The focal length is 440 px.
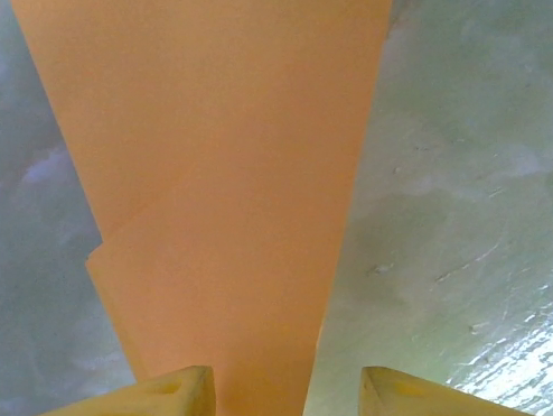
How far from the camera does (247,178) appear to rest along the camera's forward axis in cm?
12.3

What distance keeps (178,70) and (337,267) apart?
72mm

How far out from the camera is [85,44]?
0.441 feet

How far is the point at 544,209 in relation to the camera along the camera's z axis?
0.362 feet

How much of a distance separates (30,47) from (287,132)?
0.09m

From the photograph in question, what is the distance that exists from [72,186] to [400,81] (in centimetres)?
10.0

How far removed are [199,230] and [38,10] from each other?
0.09 meters

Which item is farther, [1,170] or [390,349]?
[1,170]

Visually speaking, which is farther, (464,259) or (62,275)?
(62,275)

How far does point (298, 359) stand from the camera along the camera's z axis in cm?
11.9

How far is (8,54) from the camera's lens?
0.460ft

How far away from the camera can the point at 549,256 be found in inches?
4.32

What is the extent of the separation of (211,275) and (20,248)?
0.06 metres

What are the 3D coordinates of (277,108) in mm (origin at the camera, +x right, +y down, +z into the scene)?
(0, -27, 123)

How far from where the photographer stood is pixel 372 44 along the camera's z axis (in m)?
0.12

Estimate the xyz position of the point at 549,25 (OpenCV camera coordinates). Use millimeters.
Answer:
(70, -47, 112)

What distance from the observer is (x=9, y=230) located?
0.14 m

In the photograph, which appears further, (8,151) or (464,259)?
(8,151)

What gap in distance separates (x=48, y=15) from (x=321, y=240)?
109 millimetres

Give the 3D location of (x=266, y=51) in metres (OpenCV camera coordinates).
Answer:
(-0.003, -0.044, 0.124)

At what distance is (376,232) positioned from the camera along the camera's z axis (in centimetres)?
11.8
